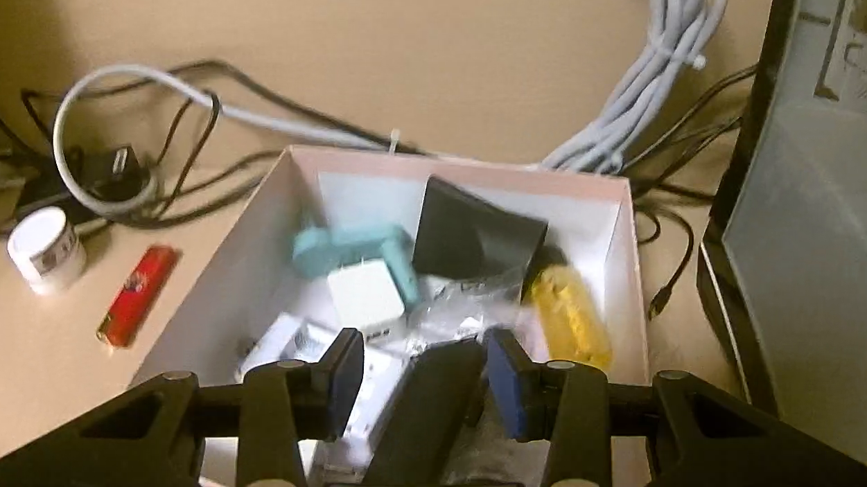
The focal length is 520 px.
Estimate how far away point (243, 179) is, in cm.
38.3
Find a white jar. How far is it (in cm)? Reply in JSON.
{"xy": [44, 261], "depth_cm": 28.7}
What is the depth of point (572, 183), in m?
0.267
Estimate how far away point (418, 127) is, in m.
0.352
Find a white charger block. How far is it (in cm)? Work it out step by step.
Position in the image: (363, 292)
Edge pixels: (334, 307), (395, 286)
Apparent size = √((395 - 334)² + (307 - 286)²) = 65 px
Real size ≈ 3.4 cm
Distance from the camera = focal length × real size / apparent size = 520 × 3.4 / 65 = 27.2 cm
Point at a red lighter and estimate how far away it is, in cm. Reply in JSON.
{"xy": [138, 299], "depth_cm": 28.6}
